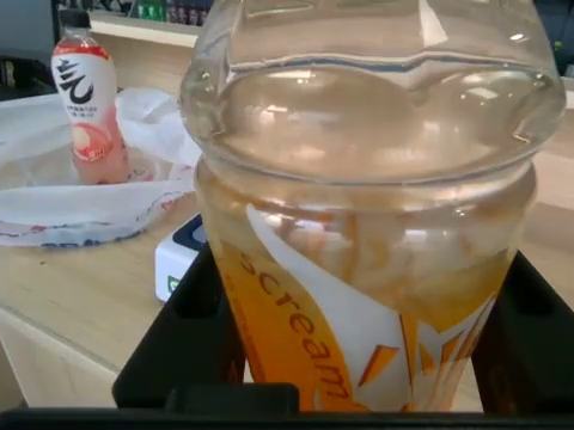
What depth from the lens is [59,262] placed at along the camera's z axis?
1.339ft

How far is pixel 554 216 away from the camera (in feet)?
1.662

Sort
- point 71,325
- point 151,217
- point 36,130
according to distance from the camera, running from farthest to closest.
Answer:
1. point 36,130
2. point 151,217
3. point 71,325

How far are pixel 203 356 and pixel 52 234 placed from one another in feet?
1.304

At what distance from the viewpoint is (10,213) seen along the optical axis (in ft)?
1.322

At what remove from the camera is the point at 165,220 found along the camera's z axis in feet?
1.559

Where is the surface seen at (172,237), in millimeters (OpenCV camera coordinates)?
(-94, 19, 337)

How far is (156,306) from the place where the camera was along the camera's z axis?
35.8cm

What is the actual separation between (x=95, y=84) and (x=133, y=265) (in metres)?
0.234

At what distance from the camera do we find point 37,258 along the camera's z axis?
1.350 ft

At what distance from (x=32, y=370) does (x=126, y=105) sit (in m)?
0.300

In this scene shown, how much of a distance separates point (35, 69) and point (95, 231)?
2.272ft

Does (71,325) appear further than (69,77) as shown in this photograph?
No

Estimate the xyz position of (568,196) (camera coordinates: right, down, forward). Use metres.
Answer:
(0.400, -0.026, 0.521)

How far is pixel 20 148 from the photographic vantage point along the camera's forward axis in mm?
561

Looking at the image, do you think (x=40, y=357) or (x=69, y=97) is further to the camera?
(x=69, y=97)

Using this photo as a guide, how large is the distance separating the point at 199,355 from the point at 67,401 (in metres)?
0.373

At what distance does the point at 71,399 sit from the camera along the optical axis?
0.360 m

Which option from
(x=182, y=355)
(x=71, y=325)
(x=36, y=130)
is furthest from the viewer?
(x=36, y=130)

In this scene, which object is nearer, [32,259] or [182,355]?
[182,355]

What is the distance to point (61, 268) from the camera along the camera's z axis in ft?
1.316

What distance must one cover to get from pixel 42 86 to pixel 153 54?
0.309 m

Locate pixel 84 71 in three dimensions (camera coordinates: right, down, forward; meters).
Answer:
(-0.234, -0.167, 0.477)
